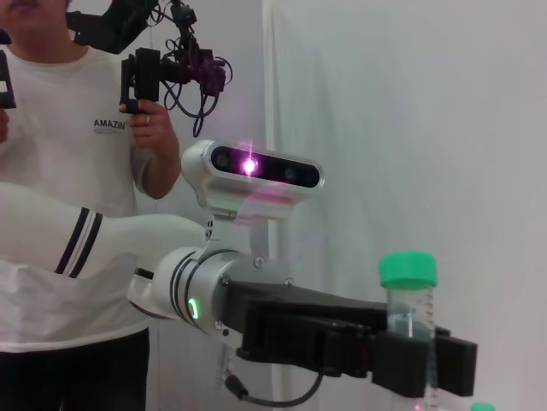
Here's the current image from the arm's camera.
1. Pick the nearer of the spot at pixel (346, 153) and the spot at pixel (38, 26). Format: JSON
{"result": "spot at pixel (38, 26)"}
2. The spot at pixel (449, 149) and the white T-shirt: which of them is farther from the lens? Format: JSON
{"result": "white T-shirt"}
